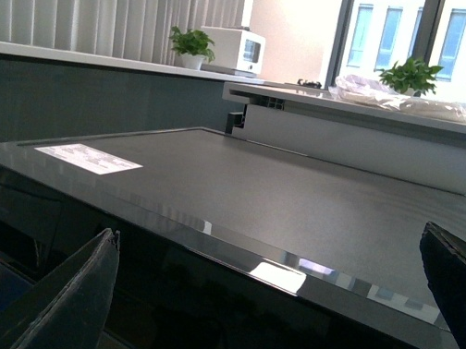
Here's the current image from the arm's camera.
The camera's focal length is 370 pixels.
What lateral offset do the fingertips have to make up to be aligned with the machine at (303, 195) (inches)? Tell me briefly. That's 3.5 inches to the right.
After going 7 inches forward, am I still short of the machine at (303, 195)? Yep
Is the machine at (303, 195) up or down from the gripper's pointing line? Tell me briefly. It's down in the gripper's frame.
